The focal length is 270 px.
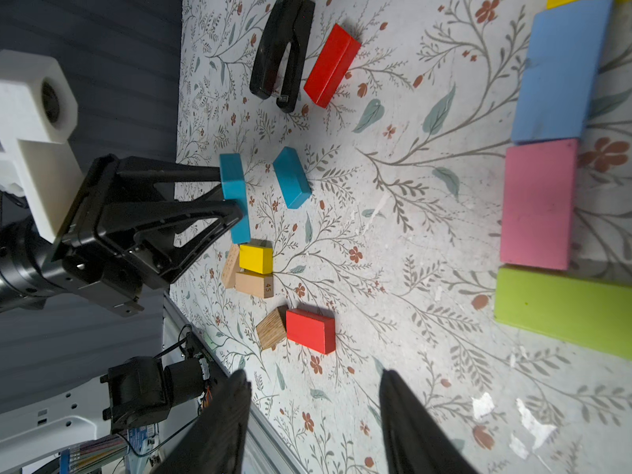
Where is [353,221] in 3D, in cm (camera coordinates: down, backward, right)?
(-1.4, -24.4, 3.4)

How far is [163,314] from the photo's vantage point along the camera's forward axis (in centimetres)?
71.4

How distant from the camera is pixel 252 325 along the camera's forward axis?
37.9 centimetres

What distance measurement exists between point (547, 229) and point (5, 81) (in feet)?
0.852

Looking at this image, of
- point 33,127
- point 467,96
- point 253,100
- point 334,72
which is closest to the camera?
point 33,127

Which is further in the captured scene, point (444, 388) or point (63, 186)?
point (444, 388)

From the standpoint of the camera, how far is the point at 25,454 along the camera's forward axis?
12.67 inches

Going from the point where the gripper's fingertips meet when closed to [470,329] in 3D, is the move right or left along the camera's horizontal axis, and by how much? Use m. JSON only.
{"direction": "right", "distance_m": 0.101}

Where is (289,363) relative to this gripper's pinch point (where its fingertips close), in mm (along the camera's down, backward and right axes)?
(90, -221, -33)

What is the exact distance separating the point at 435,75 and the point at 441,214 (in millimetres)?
93

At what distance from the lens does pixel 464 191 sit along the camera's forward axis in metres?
0.176

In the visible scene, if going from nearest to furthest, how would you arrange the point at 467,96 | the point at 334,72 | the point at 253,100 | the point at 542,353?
the point at 542,353
the point at 467,96
the point at 334,72
the point at 253,100

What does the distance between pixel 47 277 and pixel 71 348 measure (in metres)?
0.648

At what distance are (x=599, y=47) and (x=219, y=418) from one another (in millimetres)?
206

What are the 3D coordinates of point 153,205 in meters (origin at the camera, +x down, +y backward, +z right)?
(-0.019, -0.168, -0.103)

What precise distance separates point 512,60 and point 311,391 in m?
0.311

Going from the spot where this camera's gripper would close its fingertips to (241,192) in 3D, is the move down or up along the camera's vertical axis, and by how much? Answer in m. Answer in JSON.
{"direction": "up", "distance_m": 0.077}

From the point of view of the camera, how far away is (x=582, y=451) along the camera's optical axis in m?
0.138

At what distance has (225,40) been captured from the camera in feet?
1.402

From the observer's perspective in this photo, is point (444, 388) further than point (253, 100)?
No

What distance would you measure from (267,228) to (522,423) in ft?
0.944

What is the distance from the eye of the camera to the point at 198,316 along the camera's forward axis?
525mm

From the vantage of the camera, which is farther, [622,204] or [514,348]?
[514,348]

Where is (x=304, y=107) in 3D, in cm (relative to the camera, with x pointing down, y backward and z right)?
(-13.4, -29.2, -1.3)

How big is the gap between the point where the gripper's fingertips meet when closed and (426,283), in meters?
0.130

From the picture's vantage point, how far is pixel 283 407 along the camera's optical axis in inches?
12.93

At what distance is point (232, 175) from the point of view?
175 millimetres
